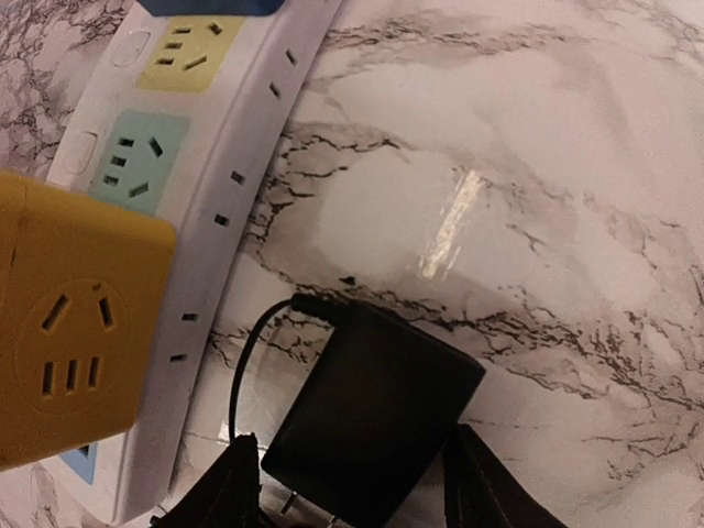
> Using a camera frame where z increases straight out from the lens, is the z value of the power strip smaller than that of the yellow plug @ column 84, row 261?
no
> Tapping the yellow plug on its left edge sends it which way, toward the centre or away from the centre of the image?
toward the centre
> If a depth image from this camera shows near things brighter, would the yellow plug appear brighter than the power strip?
yes
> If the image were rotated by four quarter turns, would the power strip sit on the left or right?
left
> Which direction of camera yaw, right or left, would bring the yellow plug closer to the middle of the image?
left
